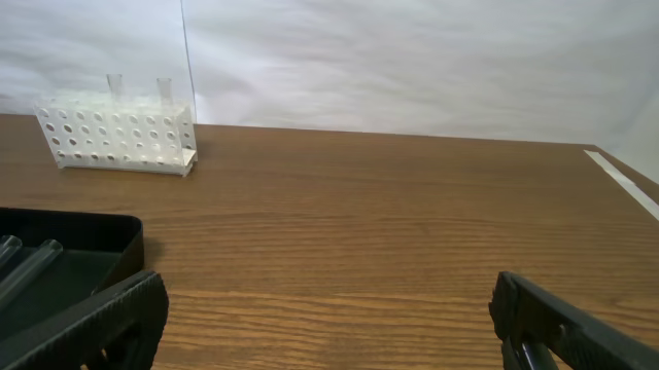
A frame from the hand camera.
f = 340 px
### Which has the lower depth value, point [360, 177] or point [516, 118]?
point [360, 177]

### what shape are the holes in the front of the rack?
the holes are round.

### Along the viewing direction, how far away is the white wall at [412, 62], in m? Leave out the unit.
0.572

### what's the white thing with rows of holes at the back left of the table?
a test tube rack

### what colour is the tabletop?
the tabletop is brown.

